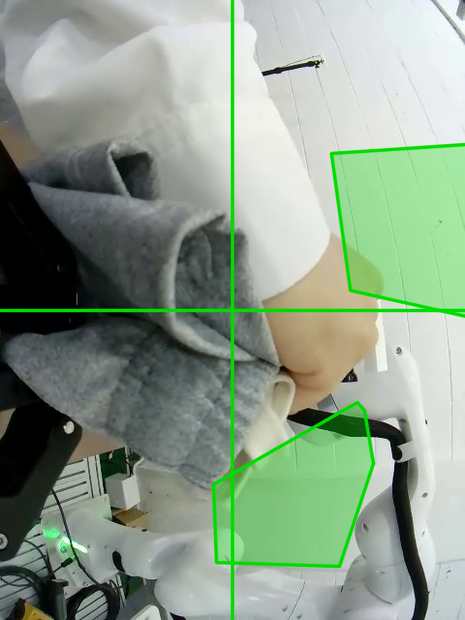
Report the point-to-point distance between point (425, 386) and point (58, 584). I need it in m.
1.68

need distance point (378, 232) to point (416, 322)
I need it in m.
0.49

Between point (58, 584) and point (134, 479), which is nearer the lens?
point (58, 584)

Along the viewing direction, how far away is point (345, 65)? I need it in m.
1.74

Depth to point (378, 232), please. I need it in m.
1.65

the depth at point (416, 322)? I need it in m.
1.56

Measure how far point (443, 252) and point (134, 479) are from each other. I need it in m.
1.93

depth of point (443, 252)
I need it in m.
1.53

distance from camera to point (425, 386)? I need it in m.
1.51

